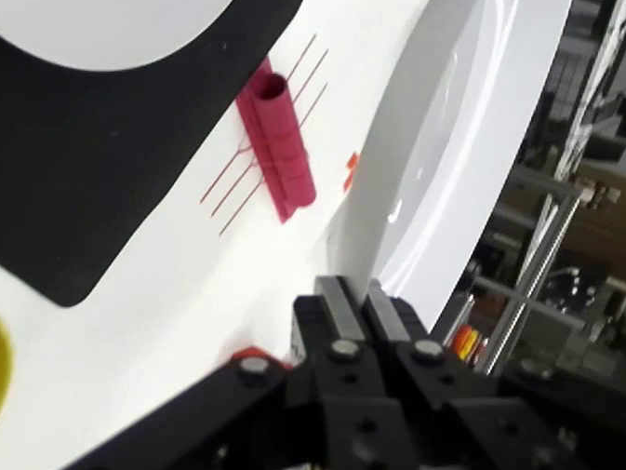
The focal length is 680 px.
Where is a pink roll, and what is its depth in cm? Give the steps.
Position in the image: (283, 141)
Edges: (250, 148), (300, 133)
Size in the image = √((300 − 250)² + (148 − 133)²) = 52 px
Physical size ≈ 4.0 cm
Distance = focal length × physical size / size in the image = 680 × 4.0 / 52 = 52.3 cm
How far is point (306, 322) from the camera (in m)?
0.16
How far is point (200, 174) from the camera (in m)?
0.47
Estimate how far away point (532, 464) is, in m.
0.09
